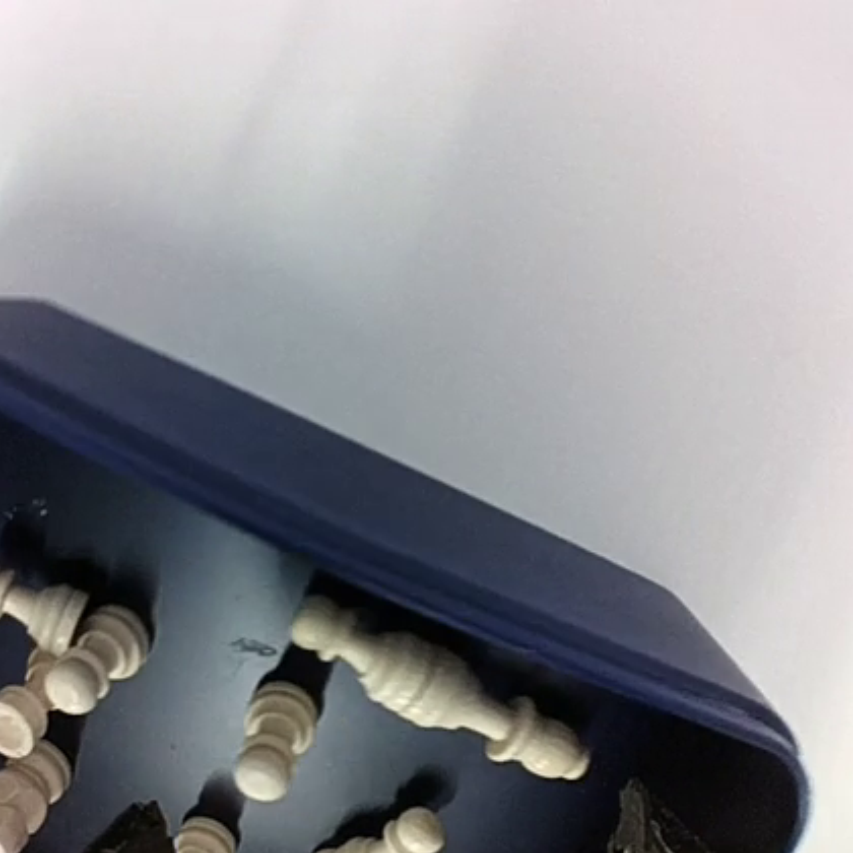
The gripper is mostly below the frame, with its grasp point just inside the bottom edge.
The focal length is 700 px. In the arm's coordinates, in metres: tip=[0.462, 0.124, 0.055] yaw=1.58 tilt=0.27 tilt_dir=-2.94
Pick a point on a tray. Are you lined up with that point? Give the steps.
Tray: at (368, 518)
Going straight down, the gripper lands at: (397, 714)
Error right in the picture ≈ -0.003 m
Error up in the picture ≈ 0.047 m
Picture right, in the arm's axes = (cos(yaw), sin(yaw)) = (cos(1.58), sin(1.58)) = (-0.009, 1.000)
Picture up, in the arm's axes = (-sin(yaw), cos(yaw)) = (-1.000, -0.009)
Move = error right × picture right + error up × picture up = -0.003 × (-0.009, 1.000) + 0.047 × (-1.000, -0.009) = (-0.047, -0.003) m
Target = tip + move = (0.462, 0.124) + (-0.047, -0.003) = (0.415, 0.121) m
Distance to move = √((-0.047)² + (-0.003)²) = 0.047 m
Lined up (within 0.02 m)? 0.047 ≥ 0.02, so no
